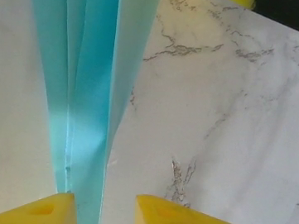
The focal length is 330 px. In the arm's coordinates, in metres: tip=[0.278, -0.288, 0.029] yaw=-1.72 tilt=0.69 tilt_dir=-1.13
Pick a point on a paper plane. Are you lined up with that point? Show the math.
Paper plane: pixel (87, 79)
Where the gripper would land if it went straight down: (79, 192)
Offset right in the image ≈ 0.002 m
Offset up in the image ≈ 0.038 m
Image right, in the arm's axes = (cos(yaw), sin(yaw)) = (cos(-1.72), sin(-1.72)) = (-0.149, -0.989)
Image up, in the arm's axes = (-sin(yaw), cos(yaw)) = (0.989, -0.149)
Move = offset right × image right + offset up × image up = 0.002 × (-0.149, -0.989) + 0.038 × (0.989, -0.149) = (0.037, -0.008) m
Target = tip + move = (0.278, -0.288) + (0.037, -0.008) = (0.315, -0.296) m
Distance to move = √(0.037² + (-0.008)²) = 0.038 m
Lined up (within 0.02 m)? 0.038 ≥ 0.02, so no
